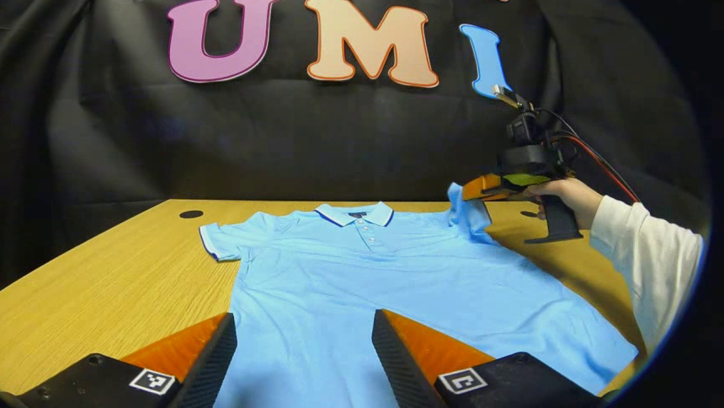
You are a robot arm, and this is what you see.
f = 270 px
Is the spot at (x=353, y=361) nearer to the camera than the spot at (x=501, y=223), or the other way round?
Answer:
The spot at (x=353, y=361)
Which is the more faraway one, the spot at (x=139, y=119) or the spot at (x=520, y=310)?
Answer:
The spot at (x=139, y=119)
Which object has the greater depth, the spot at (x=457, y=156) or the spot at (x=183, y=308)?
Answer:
The spot at (x=457, y=156)
